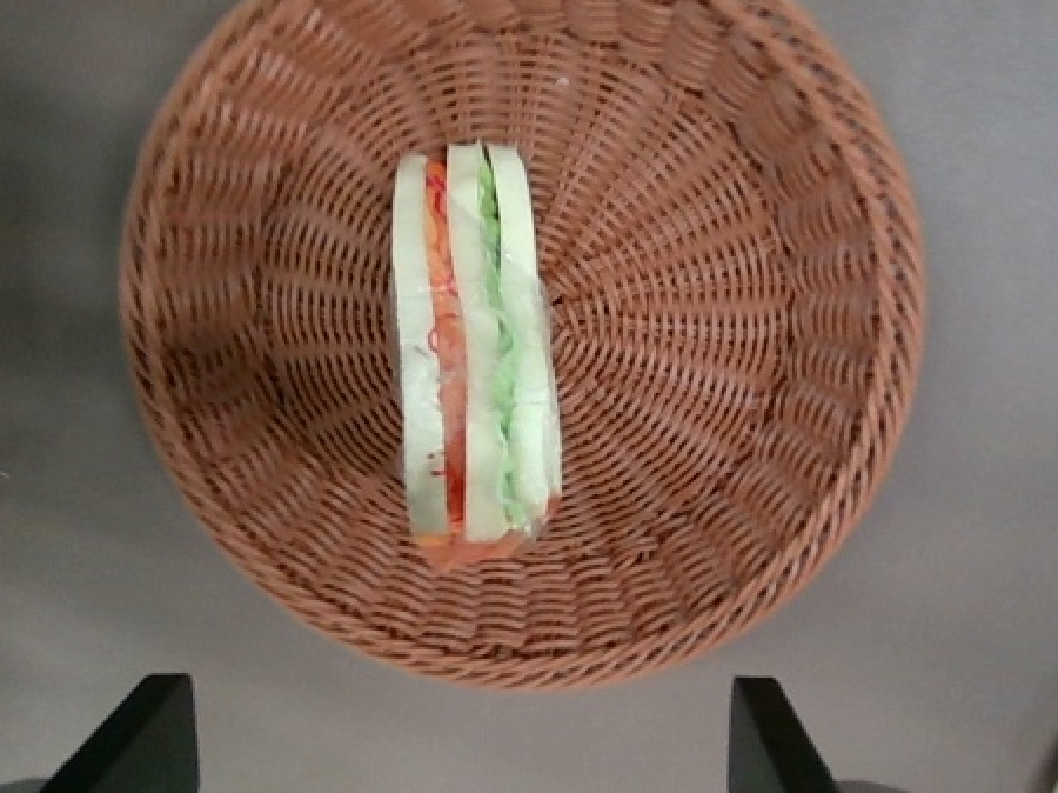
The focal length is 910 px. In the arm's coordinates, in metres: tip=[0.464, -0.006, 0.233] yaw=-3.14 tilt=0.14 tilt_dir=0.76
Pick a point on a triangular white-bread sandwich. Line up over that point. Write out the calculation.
Triangular white-bread sandwich: at (469, 351)
Where the gripper would land: (536, 465)
Offset right in the image: about -0.023 m
Offset up in the image: about 0.031 m
Image right, in the arm's axes = (cos(yaw), sin(yaw)) = (cos(-3.14), sin(-3.14)) = (-1.000, -0.002)
Image up, in the arm's axes = (-sin(yaw), cos(yaw)) = (0.002, -1.000)
Move = offset right * image right + offset up * image up = -0.023 * (-1.000, -0.002) + 0.031 * (0.002, -1.000) = (0.023, -0.031) m
Goal = tip + move = (0.464, -0.006) + (0.023, -0.031) = (0.487, -0.037) m
Distance to move = sqrt(0.023^2 + (-0.031)^2) = 0.039 m
Lined up before moving (within 0.02 m)? 0.039 >= 0.02, so no
